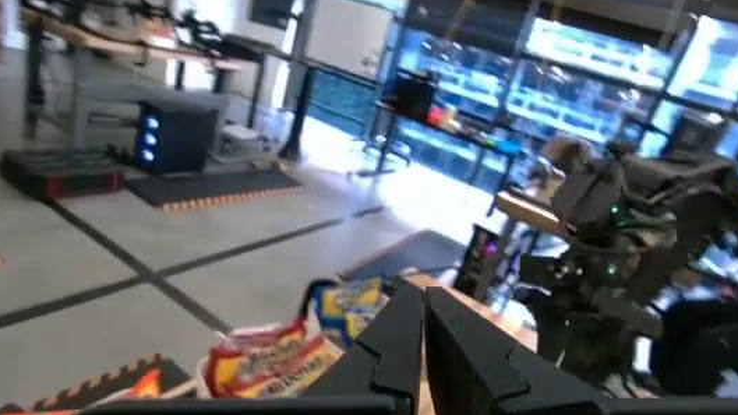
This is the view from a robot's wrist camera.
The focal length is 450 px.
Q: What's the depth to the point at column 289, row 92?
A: Looks like 4.3 m.
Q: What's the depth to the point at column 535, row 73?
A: Looks like 3.8 m.
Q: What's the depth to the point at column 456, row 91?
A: Looks like 4.1 m.
